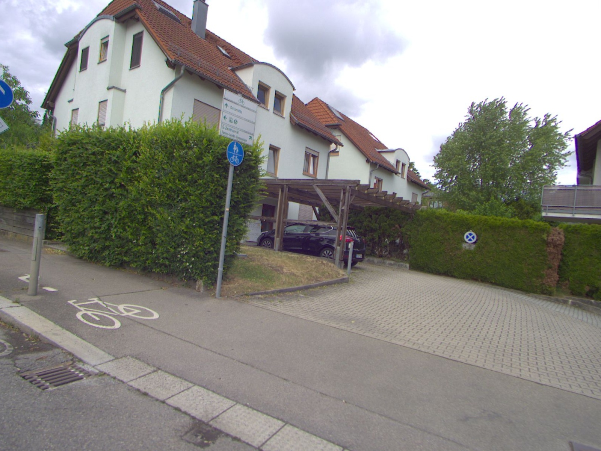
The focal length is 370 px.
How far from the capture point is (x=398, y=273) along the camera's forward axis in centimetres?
1357

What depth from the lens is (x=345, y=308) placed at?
7.15 metres

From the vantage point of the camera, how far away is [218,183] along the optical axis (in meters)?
6.76

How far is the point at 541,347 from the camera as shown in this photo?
6.03 m

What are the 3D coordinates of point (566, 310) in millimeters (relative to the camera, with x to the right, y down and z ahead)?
(7765, 2396, 11101)

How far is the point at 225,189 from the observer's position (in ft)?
22.6

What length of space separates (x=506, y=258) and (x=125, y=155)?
496 inches

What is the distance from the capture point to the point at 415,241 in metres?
15.2

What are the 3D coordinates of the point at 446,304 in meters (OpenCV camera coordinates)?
(3.42, 1.78, 8.82)

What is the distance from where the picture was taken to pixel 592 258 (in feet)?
41.4

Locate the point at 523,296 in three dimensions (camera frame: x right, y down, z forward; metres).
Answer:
(7.16, 2.21, 12.18)

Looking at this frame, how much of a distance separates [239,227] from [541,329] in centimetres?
624

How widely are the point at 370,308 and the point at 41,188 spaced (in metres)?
9.47

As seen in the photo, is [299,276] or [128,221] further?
[299,276]

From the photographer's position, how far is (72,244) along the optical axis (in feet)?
29.2

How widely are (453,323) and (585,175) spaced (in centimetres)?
1785

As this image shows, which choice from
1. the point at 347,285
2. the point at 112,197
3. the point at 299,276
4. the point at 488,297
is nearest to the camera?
the point at 112,197

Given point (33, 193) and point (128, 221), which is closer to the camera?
point (128, 221)

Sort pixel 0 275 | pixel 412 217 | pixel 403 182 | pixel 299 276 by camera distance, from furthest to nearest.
pixel 403 182, pixel 412 217, pixel 299 276, pixel 0 275

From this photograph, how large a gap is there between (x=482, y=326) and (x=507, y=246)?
765 centimetres

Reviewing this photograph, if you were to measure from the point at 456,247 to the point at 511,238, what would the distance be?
1802mm

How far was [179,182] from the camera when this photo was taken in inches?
271

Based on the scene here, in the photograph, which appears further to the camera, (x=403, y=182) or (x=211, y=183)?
(x=403, y=182)
